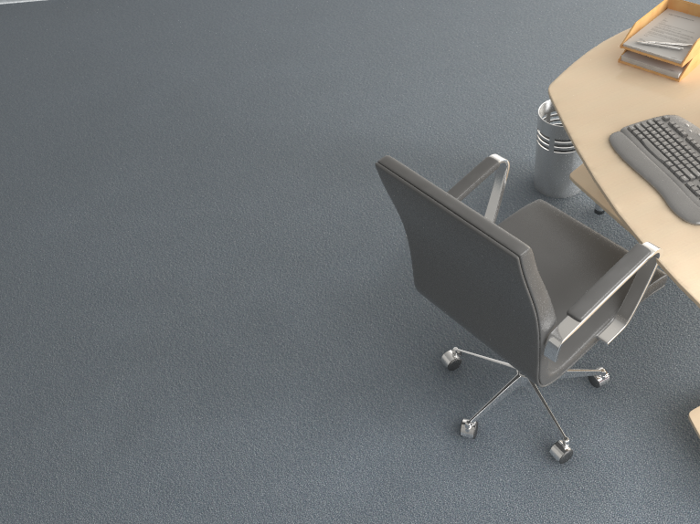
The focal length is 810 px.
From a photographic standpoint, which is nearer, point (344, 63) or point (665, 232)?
point (665, 232)

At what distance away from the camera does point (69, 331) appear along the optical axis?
10.4 feet

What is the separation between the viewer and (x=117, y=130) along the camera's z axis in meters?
4.17

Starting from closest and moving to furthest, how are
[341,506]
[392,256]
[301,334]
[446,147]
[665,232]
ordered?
[665,232]
[341,506]
[301,334]
[392,256]
[446,147]

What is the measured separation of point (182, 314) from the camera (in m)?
3.18

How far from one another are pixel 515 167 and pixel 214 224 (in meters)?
1.36

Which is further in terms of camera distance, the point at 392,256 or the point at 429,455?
the point at 392,256

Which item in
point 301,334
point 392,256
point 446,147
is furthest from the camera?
point 446,147

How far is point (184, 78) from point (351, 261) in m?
1.81

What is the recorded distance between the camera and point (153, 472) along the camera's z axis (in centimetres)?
268

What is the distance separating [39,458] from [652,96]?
2.38m

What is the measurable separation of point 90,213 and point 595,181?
2.32 meters

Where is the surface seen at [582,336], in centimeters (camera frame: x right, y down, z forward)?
(64, 20, 224)

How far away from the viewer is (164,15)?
16.6 ft

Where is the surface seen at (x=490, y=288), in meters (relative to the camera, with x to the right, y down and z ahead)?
(0.35, 0.07, 2.04)

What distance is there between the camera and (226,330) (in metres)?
3.10

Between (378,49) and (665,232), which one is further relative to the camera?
(378,49)

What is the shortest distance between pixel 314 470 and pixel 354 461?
0.13 m

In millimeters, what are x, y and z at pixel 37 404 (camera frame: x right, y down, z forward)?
(-1127, 516, 2935)

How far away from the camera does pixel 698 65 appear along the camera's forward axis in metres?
2.74

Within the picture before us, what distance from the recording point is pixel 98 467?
2.72 meters

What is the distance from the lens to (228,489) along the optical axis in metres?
2.61

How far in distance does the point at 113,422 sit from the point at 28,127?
2.12m
